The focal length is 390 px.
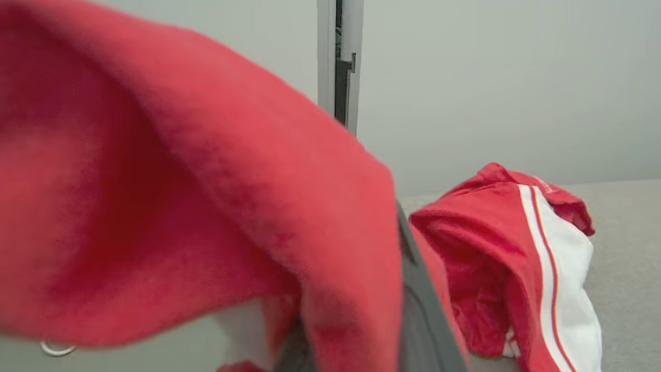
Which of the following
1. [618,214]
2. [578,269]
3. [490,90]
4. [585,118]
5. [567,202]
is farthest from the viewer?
[585,118]

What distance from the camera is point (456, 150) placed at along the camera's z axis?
0.803 meters

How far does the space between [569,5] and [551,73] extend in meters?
0.134

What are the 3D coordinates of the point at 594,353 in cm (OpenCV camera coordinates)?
(17.7, 11.3, 23.5)

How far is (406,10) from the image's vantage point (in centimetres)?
65.3

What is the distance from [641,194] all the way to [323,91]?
51.5 cm

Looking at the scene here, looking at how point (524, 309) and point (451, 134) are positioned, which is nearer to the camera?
point (524, 309)

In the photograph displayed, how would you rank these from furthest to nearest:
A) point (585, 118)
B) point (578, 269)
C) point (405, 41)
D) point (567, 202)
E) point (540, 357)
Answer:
1. point (585, 118)
2. point (405, 41)
3. point (567, 202)
4. point (578, 269)
5. point (540, 357)

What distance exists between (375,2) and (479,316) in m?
0.550

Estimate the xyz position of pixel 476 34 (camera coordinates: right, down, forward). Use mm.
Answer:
(275, -287, 695)

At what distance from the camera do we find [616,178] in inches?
37.10

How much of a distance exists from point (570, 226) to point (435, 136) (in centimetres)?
52.6

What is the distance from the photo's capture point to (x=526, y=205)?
0.261m

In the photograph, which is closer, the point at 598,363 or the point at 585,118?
the point at 598,363

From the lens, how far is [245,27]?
619 millimetres

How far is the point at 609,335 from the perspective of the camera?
26.4 centimetres

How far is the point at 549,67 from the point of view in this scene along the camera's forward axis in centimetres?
75.6

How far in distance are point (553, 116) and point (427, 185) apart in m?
0.333

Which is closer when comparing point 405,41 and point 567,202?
point 567,202

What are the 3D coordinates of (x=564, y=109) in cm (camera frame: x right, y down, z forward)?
(53.1, -17.4, 81.1)

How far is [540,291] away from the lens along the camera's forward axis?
0.233 m

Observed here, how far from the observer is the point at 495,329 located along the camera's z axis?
0.862ft

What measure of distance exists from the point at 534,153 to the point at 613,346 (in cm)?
68.2
